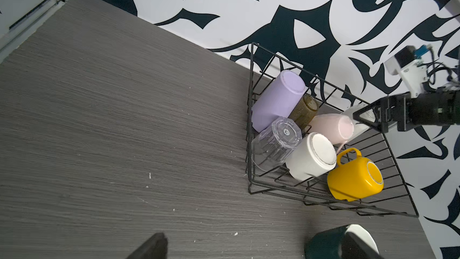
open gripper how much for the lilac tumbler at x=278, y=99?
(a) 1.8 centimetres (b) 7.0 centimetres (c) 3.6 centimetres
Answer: b
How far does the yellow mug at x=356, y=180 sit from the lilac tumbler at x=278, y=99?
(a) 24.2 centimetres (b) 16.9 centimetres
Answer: a
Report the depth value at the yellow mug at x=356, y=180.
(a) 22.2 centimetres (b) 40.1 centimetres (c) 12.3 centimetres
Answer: b
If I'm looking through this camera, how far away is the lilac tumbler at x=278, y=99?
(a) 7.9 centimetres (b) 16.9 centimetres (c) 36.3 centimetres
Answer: c
